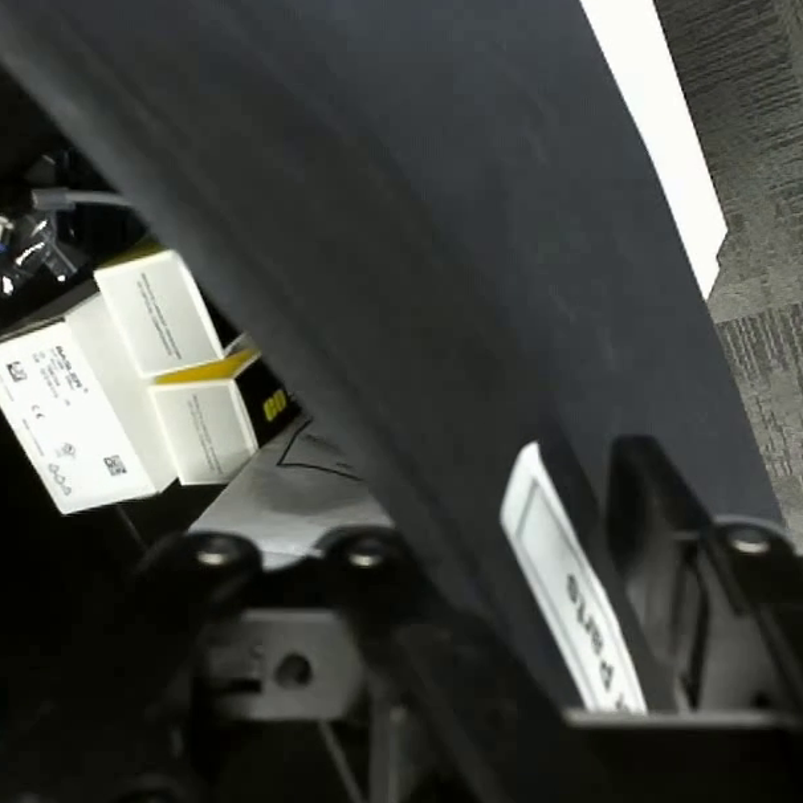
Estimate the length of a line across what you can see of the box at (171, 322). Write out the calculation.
Real size ≈ 5.1 cm
Edge pixels: (132, 251), (195, 366)
Size in the image = √((195 - 132)² + (366 - 251)²) = 131 px
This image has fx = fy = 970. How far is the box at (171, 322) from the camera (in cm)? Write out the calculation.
Depth = focal length · real size / size in the image = 970 · 5.1 / 131 = 37.8 cm
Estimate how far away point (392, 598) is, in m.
0.120
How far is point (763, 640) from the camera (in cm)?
10.5
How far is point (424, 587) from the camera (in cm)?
12.0
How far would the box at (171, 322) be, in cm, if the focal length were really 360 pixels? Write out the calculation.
Depth = focal length · real size / size in the image = 360 · 5.1 / 131 = 14.0 cm
